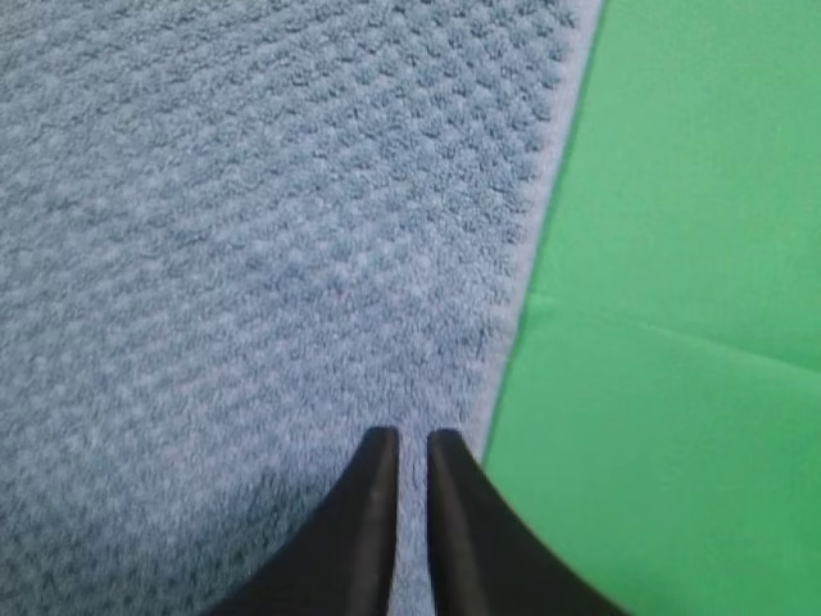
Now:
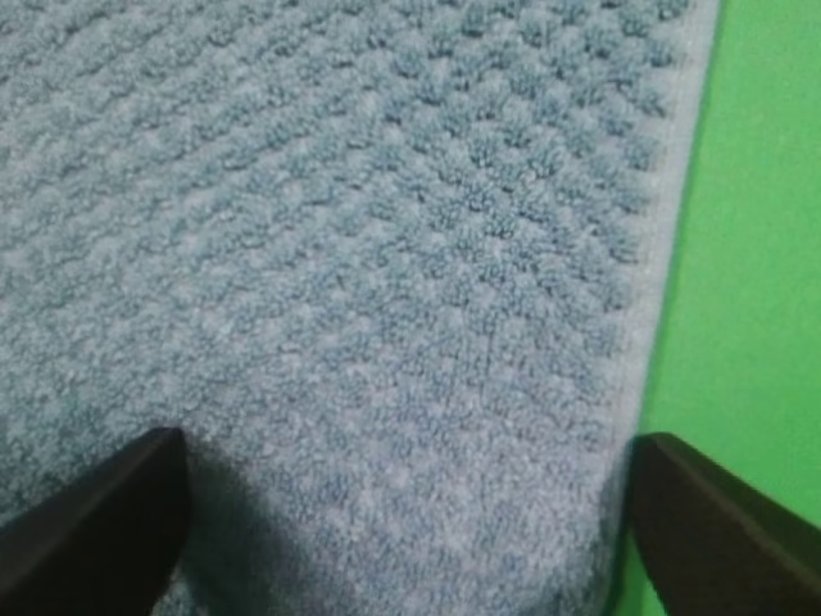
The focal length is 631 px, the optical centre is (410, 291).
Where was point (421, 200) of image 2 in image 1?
[416, 66]
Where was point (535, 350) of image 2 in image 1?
[479, 171]
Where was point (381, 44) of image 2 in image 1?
out of view
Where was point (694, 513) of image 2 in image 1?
on the gripper
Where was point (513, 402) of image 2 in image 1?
[463, 203]
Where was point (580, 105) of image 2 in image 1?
[523, 15]
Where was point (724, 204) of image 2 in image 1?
[607, 88]
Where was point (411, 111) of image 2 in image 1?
[414, 6]
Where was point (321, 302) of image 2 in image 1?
[344, 126]
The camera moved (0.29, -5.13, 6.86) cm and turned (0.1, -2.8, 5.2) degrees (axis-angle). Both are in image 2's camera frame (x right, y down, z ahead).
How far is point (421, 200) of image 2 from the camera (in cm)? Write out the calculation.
Match in image 1: (416, 66)
Lens distortion: small
Without the rotation = (416, 66) rotated by (-0.1, 2.8, -5.2) degrees = (426, 66)
Shift in y = 66 - 200 = -134 px
Pixels from centre = 66 - 291 = -225 px
Depth = (focal length * move down - pixels from centre * move ahead) / shift = (631 * (-5.13) - (-225) * 6.86) / (-134) = (-3237.03 - (-1543.5)) / (-134) = -1693.53 / (-134) = 12.6 cm
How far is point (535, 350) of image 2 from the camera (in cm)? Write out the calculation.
Match in image 1: (479, 171)
Lens distortion: small
Without the rotation = (479, 171) rotated by (-0.1, 2.8, -5.2) degrees = (499, 164)
Shift in y = 164 - 350 = -186 px
Pixels from centre = 164 - 291 = -127 px
Depth = (focal length * move down - pixels from centre * move ahead) / shift = (631 * (-5.13) - (-127) * 6.86) / (-186) = (-3237.03 - (-871.22)) / (-186) = -2365.81 / (-186) = 12.7 cm
